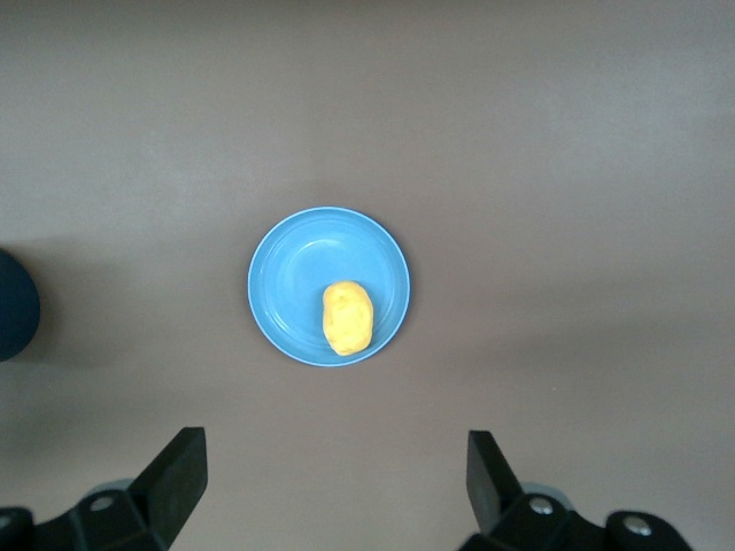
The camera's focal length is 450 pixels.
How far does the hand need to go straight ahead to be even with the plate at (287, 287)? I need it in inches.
15.9 in
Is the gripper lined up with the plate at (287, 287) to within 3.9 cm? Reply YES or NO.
NO
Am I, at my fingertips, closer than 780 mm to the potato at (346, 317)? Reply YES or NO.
YES
